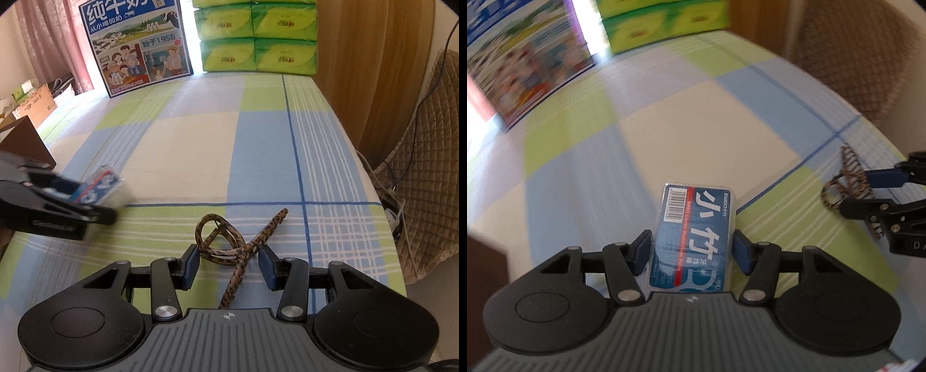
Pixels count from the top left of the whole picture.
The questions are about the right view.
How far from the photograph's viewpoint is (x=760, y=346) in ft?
0.13

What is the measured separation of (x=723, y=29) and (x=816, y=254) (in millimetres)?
470

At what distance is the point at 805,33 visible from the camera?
0.52m

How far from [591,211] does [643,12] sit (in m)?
0.36

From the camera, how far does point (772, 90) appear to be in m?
0.25

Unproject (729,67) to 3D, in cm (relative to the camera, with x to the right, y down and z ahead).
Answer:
(5.6, -17.4, 28.8)

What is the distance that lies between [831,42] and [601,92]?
2.257 feet

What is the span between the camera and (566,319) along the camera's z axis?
43 millimetres

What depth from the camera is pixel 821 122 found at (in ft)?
0.72

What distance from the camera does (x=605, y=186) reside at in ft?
0.64

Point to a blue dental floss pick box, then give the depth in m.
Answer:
[694, 232], 0.118 m

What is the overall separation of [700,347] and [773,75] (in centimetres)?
32.9

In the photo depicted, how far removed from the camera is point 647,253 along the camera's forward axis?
114mm

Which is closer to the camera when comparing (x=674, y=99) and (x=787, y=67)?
(x=674, y=99)

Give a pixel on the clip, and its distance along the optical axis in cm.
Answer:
(846, 183), 17.4 cm

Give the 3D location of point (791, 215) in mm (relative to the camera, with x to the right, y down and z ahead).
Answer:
(85, 29, 167)

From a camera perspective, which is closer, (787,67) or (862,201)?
(862,201)

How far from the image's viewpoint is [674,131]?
224 mm

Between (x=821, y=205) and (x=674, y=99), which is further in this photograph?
(x=674, y=99)
